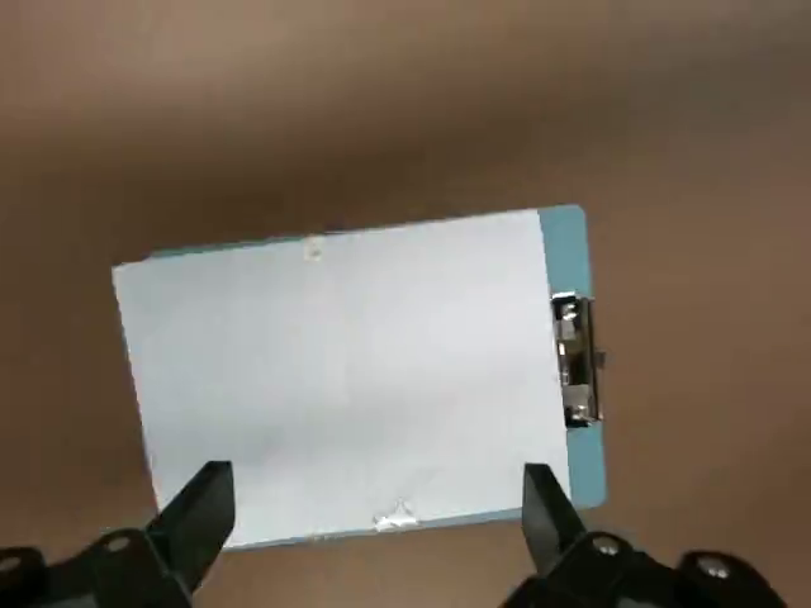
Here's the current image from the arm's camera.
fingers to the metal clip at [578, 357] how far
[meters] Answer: 0.23
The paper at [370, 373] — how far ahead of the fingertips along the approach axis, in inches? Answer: 8
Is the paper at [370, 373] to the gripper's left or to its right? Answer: left
